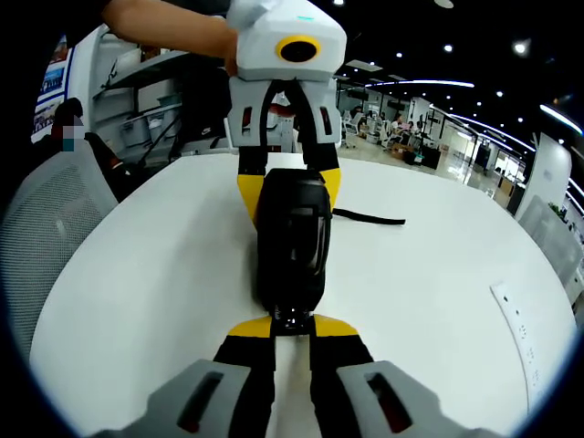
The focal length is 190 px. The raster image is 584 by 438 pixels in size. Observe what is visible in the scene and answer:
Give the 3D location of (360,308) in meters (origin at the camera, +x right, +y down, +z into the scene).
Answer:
(0.053, 0.068, 0.141)

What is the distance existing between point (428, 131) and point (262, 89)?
6038mm

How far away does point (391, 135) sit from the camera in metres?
4.135

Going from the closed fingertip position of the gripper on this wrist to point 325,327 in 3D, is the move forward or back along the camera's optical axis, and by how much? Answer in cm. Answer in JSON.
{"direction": "back", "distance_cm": 3.6}

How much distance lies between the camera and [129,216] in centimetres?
21.3

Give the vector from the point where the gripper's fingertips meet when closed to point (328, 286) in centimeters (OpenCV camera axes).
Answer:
(2.4, -0.9, 3.3)

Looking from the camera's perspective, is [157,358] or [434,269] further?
[434,269]

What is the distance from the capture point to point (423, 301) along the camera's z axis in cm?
14.3

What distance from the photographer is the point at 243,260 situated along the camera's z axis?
0.575 feet

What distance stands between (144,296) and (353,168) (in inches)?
17.79

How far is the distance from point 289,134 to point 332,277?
0.904 m

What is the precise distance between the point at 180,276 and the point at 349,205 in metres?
0.236

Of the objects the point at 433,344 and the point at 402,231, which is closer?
the point at 433,344

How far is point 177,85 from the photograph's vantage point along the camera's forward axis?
65.90 inches

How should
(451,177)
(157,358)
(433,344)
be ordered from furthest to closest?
1. (451,177)
2. (433,344)
3. (157,358)

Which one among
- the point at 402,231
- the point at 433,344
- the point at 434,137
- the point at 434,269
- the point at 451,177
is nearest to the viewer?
the point at 433,344

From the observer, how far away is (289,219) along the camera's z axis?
10.6 centimetres

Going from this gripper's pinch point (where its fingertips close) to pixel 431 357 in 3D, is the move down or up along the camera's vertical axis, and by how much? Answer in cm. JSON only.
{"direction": "down", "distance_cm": 4.3}

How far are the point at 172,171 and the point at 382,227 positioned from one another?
430 mm

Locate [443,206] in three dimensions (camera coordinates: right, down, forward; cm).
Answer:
(31.5, -3.9, 32.0)

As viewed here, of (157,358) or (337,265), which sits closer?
(157,358)

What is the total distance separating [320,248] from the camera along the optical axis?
110 mm

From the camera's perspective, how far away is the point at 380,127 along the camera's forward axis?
14.329 ft

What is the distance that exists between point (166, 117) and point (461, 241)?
149.9 cm

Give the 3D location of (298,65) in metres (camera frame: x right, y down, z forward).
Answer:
(0.002, -0.114, 0.102)

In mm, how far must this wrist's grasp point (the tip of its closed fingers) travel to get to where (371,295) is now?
68

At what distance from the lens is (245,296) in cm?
14.4
